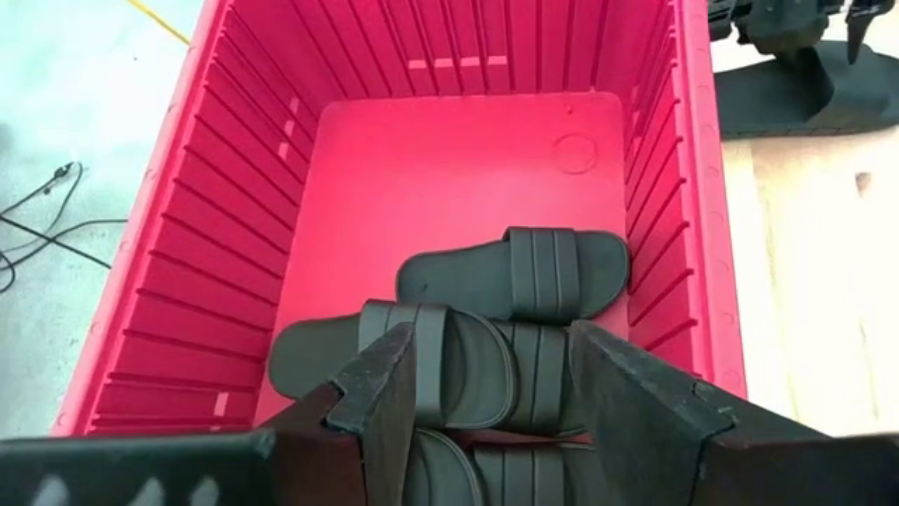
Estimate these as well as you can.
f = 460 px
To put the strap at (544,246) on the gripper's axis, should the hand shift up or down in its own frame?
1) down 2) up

1

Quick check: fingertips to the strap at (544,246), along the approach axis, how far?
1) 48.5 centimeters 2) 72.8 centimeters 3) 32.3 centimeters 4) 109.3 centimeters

3

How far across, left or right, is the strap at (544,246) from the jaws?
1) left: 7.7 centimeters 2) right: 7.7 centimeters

2

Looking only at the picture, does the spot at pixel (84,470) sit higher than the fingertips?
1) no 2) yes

1

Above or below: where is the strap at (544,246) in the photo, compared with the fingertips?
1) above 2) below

1

